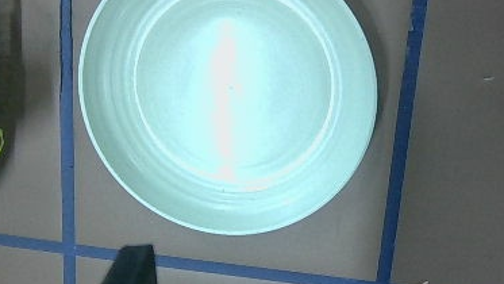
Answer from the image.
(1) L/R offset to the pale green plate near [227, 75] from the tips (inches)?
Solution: 2.6 in to the left
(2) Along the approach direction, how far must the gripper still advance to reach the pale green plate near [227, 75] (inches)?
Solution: 10.7 in
